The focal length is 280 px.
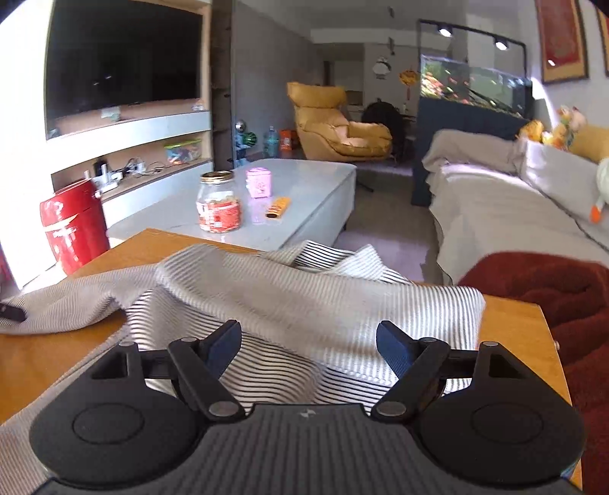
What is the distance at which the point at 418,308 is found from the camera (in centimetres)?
21.2

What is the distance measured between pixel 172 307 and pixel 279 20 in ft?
15.578

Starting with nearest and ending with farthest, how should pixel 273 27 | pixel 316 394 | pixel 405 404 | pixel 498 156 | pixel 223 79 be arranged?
pixel 405 404 → pixel 316 394 → pixel 498 156 → pixel 223 79 → pixel 273 27

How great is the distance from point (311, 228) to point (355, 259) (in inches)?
22.46

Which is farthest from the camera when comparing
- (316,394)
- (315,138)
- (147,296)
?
(315,138)

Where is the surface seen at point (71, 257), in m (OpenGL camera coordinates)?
(-0.789, 0.005, -0.704)

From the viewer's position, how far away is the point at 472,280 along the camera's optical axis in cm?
51.6

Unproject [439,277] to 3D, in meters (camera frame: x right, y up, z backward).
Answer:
(0.613, -0.085, -1.231)

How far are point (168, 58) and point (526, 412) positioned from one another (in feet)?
9.133

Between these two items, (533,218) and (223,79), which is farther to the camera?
(223,79)

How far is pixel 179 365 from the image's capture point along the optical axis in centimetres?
7.2

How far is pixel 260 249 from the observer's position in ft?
2.007

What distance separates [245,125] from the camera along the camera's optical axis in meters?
3.153

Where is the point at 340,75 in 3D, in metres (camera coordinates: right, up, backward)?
(0.712, 4.099, -5.378)

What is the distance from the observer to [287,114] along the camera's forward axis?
4222 millimetres

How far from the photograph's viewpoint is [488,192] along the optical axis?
3.140 ft

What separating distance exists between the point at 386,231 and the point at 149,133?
1978 millimetres

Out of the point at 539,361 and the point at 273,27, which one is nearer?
the point at 539,361

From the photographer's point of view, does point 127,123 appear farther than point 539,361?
Yes

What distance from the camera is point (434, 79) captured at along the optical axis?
66.32 inches

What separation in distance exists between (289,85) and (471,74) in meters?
1.575

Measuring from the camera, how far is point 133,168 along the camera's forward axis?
2027mm

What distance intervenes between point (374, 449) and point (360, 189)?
2552 mm
